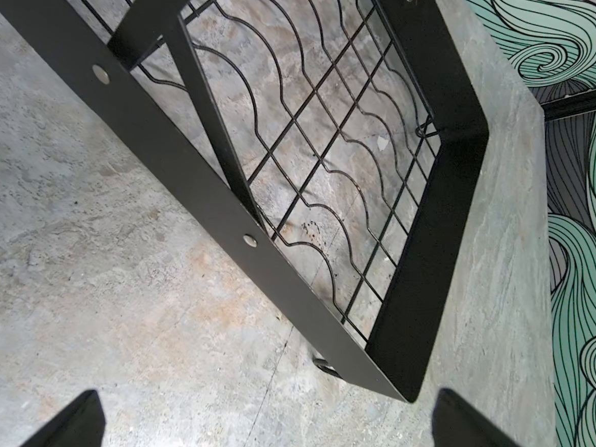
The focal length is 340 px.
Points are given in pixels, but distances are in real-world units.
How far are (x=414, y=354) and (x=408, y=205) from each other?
167 mm

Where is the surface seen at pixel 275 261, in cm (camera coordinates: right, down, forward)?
(-1.3, 1.8, 17.8)

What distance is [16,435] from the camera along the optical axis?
0.490 ft

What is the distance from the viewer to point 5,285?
148 mm

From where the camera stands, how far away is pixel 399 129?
0.378 meters

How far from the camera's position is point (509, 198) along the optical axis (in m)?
0.601

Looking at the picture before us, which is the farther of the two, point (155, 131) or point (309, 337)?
point (309, 337)

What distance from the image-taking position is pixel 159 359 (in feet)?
0.641

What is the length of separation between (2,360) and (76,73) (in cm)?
12.7

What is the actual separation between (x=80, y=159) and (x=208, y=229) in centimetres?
7.6

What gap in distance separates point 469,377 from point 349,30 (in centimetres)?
40.7

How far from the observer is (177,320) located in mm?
203

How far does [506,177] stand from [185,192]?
1.910ft

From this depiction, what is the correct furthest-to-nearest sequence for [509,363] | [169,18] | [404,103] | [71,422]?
1. [509,363]
2. [404,103]
3. [169,18]
4. [71,422]

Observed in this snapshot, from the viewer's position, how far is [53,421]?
7.6 cm

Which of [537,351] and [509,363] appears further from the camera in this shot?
[537,351]

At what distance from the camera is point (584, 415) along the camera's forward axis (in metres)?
0.693

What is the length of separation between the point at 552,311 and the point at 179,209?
32.38 inches

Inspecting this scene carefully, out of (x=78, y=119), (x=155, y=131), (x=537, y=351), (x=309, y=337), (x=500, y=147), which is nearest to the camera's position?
(x=155, y=131)

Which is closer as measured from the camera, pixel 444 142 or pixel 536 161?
pixel 444 142

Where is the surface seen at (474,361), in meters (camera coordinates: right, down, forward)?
(0.221, 0.163, 0.467)

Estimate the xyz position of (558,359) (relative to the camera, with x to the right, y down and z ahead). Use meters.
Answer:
(0.506, 0.247, 0.734)

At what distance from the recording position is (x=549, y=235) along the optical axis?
789 mm
